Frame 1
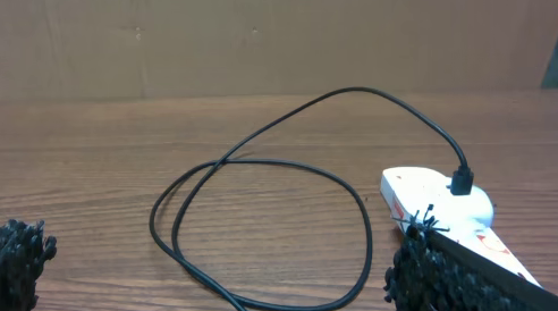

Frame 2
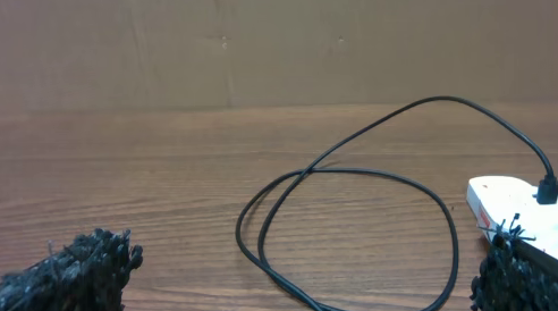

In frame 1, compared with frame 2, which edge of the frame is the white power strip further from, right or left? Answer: right
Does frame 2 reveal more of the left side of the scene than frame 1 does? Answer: yes
